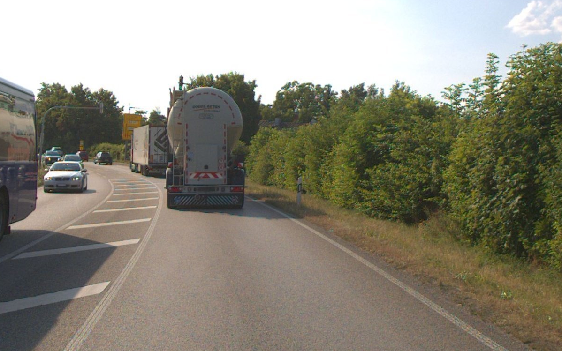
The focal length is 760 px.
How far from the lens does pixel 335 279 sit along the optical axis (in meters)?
10.0

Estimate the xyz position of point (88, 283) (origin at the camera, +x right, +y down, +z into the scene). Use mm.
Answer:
(-2428, 1294, 9475)

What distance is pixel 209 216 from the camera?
21.1 meters

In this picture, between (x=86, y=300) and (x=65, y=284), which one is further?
(x=65, y=284)

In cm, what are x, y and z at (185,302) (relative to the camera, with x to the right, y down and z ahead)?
(-106, 134, 838)

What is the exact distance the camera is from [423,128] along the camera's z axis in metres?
18.2

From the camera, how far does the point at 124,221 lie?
62.5 feet

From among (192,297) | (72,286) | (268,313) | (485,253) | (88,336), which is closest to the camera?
(88,336)

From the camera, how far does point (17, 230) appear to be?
15.3 meters

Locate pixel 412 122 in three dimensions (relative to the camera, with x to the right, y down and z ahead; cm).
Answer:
(366, -141, 2126)

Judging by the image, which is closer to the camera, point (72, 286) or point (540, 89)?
point (72, 286)

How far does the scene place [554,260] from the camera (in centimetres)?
1183

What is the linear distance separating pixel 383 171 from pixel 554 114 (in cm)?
806

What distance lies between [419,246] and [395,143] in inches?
293

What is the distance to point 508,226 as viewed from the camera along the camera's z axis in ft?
42.6

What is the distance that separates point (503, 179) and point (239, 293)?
6.13 meters

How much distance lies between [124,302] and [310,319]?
82.0 inches

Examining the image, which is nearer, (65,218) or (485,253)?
(485,253)

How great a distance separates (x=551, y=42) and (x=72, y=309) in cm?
950

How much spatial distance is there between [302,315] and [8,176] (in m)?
8.27

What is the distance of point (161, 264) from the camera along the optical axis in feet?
36.7

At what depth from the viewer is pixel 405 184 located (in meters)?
19.8

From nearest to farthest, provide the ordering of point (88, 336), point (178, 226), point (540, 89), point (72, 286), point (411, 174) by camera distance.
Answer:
point (88, 336) → point (72, 286) → point (540, 89) → point (178, 226) → point (411, 174)
